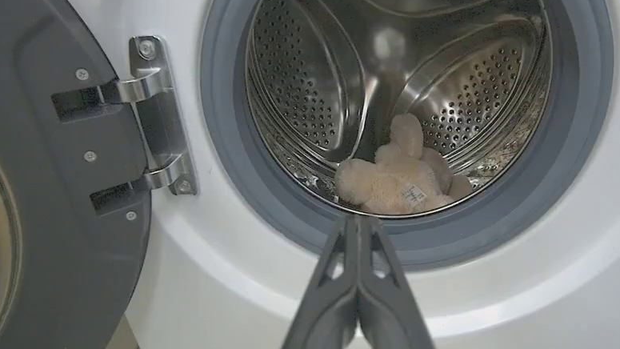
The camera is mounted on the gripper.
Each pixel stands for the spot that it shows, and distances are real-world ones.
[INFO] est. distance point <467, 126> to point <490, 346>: 43.0 centimeters
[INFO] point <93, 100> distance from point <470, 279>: 37.6 centimeters
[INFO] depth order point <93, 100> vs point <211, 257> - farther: Point <211, 257>
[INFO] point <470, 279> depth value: 38.8 centimeters
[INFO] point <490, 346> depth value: 39.7 centimeters
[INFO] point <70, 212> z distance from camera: 31.2 centimeters
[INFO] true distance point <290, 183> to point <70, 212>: 21.7 centimeters
